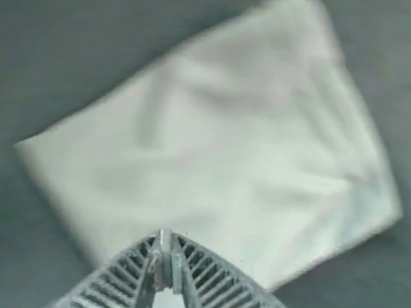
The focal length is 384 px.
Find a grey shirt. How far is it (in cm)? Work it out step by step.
Location: (213, 159)
Endpoints: (80, 245), (360, 95)
Apparent span = sqrt((360 - 80)^2 + (245 - 95)^2) = 318 px
True span ≈ 22.2 cm
Depth = focal length * true span / apparent span = 384 * 22.2 / 318 = 26.8 cm
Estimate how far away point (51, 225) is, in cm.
26.9
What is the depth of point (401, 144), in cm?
26.5
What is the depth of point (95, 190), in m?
0.268
